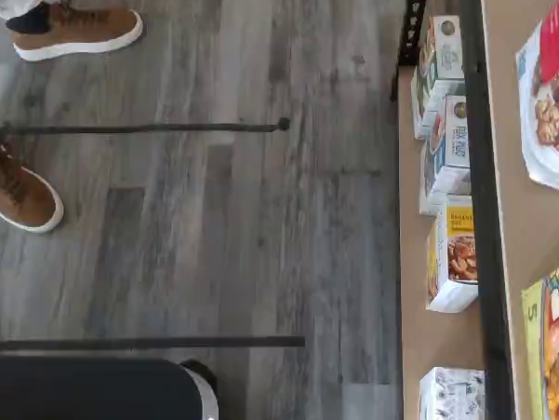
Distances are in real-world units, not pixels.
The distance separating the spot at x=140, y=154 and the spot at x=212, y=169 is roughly 6.2 inches.
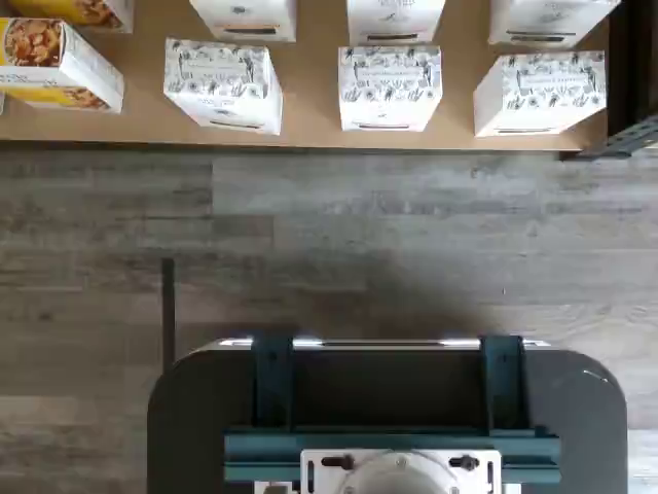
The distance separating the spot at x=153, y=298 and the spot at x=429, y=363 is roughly 20.6 inches.
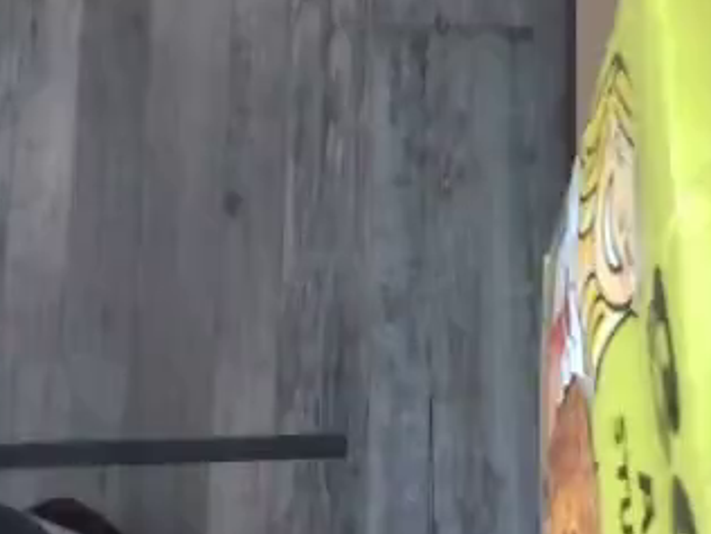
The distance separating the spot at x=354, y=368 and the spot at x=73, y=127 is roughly 11.9 inches.
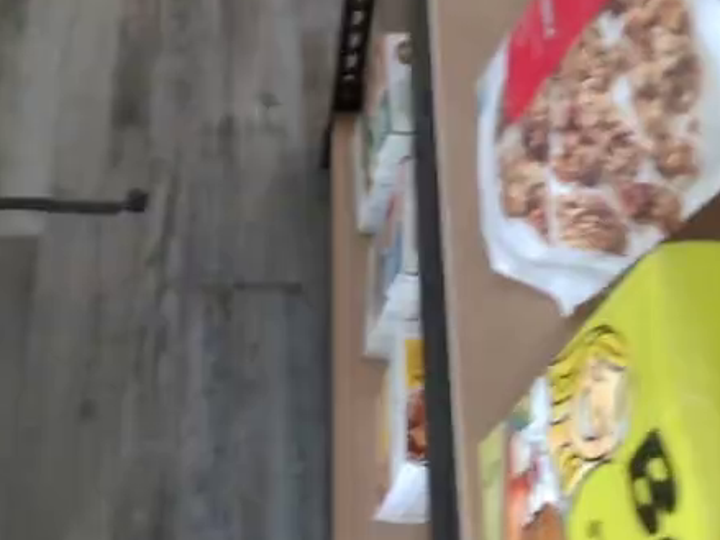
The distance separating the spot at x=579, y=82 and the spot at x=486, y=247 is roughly 3.6 inches.
